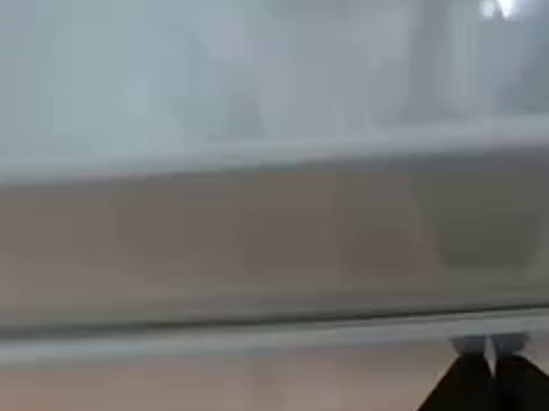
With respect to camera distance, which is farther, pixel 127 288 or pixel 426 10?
pixel 426 10

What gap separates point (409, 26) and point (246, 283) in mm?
135

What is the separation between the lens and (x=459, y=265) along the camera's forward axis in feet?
0.276

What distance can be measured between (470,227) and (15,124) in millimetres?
171

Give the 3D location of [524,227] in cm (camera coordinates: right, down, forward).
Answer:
(2.6, 0.2, 7.6)

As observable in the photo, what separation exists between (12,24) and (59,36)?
1.4 centimetres

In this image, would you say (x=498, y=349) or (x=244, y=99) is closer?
(x=498, y=349)

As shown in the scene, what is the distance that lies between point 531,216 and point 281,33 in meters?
0.153

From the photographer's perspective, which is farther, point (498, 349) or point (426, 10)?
point (426, 10)

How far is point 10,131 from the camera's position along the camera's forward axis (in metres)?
0.220

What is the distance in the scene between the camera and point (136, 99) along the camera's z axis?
8.66 inches

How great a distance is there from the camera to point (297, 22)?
0.218 metres

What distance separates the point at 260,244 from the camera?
83mm

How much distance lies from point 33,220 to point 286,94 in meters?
0.133

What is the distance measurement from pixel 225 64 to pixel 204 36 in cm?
1.2

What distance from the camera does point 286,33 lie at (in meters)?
0.217

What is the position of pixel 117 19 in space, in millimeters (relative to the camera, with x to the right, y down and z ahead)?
(-43, -53, 234)

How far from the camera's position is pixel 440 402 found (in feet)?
0.271

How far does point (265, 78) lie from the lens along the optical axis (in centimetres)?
21.2

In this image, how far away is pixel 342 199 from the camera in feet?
0.241

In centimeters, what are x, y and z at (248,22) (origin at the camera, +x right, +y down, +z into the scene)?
(-0.6, -5.1, 22.2)
